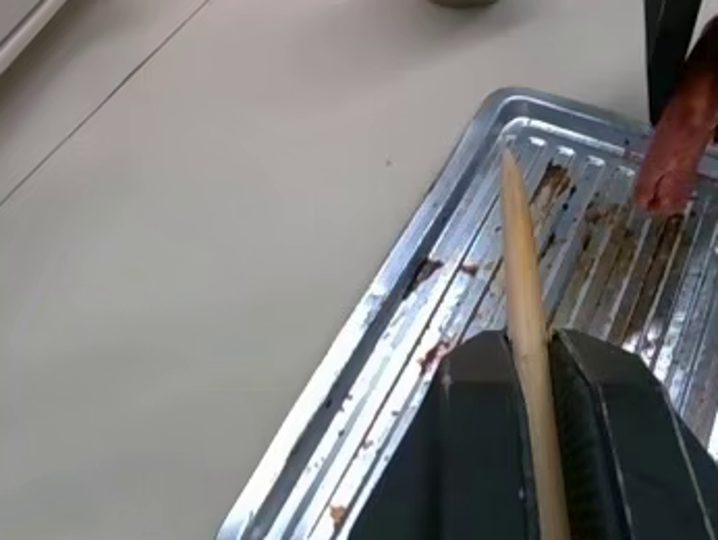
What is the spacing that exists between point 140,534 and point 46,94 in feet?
0.69

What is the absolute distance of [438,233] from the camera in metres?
0.30

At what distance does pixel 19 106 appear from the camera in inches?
14.43

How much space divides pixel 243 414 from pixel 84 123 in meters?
0.16

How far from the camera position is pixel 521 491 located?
0.07 meters

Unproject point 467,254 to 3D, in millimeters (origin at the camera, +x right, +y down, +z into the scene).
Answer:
(39, -5, 291)

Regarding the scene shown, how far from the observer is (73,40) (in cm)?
39.3

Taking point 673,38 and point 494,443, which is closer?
point 494,443

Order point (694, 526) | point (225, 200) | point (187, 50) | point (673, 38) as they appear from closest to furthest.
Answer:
point (694, 526) → point (673, 38) → point (225, 200) → point (187, 50)

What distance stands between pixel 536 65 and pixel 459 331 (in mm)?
152

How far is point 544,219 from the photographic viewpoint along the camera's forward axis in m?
0.30

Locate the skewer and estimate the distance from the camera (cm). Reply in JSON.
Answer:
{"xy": [526, 304], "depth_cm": 10.3}

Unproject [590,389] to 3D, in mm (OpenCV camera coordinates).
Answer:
(22, 11, 75)

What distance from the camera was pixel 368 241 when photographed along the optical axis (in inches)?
11.92

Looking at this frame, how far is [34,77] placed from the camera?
37.8cm

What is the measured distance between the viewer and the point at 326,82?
36.5 centimetres

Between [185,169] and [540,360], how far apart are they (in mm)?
265

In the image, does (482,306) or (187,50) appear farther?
(187,50)
